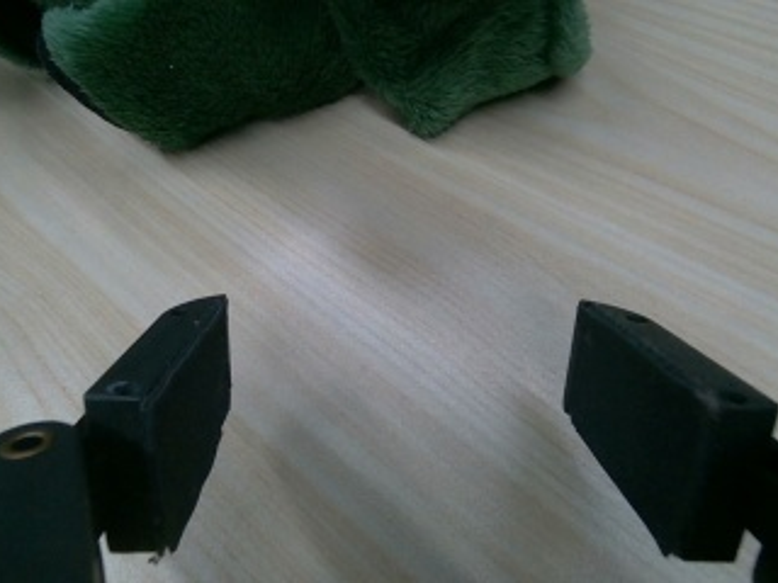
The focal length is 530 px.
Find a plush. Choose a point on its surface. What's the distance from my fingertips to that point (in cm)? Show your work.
Where the fingertips would meet: pixel (388, 322), depth ≈ 11.2 cm
Plush: pixel (185, 66), depth ≈ 13.4 cm
Forward = object depth - fingertip depth = 13.4 - 11.2 = 2.2 cm
Right of the fingertips ≈ -5.0 cm
Down from the fingertips ≈ -6.4 cm
Total distance = sqrt(forward^2 + right^2 + down^2) = sqrt(2.2^2 + (-5.0)^2 + (-6.4)^2) = 8.4 cm
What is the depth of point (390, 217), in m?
0.142
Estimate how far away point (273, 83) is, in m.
0.147
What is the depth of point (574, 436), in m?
0.112
